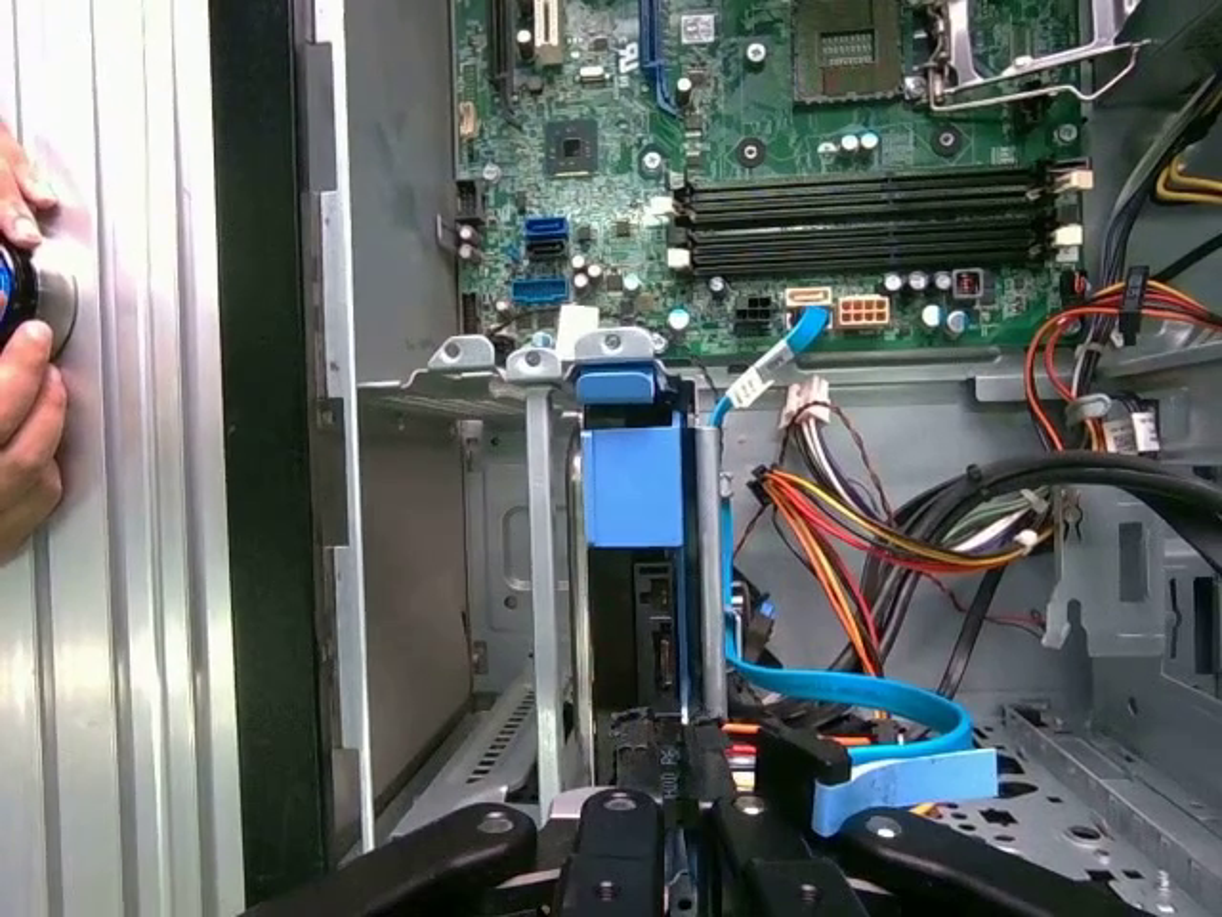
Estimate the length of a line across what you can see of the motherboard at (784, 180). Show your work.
True span: about 23.6 cm
Endpoints: (459, 180), (1079, 180)
Span in pixels = 1079 - 459 = 620 px
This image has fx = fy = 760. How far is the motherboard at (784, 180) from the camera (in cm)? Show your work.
Distance from the camera = focal length * true span / span in pixels = 760 * 23.6 / 620 = 28.9 cm
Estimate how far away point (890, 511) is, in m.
0.31
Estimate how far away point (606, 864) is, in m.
0.09
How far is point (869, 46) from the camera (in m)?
0.29
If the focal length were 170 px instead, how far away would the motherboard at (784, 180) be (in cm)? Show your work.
Distance from the camera = focal length * true span / span in pixels = 170 * 23.6 / 620 = 6.5 cm
